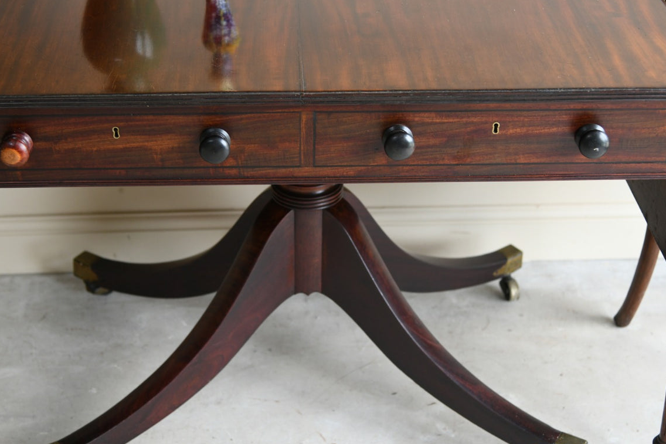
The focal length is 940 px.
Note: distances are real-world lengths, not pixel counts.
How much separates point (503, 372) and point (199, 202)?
770 millimetres

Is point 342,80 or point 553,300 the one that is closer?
point 342,80

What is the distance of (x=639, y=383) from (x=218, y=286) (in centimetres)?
89

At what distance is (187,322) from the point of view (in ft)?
6.69

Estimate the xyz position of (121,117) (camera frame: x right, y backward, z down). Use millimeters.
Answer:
(-282, -1246, -140)

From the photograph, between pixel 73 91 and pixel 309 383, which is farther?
pixel 309 383

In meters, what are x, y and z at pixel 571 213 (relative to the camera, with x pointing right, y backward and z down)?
(0.56, -2.19, -0.02)

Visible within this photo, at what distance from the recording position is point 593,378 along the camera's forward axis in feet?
6.30

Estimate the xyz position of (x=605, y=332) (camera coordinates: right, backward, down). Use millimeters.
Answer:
(594, -2042, 241)

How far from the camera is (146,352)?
6.43 feet

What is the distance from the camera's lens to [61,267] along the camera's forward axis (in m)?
2.18

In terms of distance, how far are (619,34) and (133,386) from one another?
113 centimetres

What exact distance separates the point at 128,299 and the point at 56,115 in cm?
93

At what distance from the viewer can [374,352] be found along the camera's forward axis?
197 cm

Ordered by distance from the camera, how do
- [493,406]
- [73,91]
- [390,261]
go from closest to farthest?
[73,91], [493,406], [390,261]

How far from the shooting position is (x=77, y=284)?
2146mm

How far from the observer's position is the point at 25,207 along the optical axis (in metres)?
2.10

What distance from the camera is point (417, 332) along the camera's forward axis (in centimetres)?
169

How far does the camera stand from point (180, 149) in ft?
4.20

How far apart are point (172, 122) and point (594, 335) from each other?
1166 mm

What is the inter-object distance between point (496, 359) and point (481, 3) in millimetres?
824

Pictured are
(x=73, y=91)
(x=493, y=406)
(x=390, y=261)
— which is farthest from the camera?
(x=390, y=261)
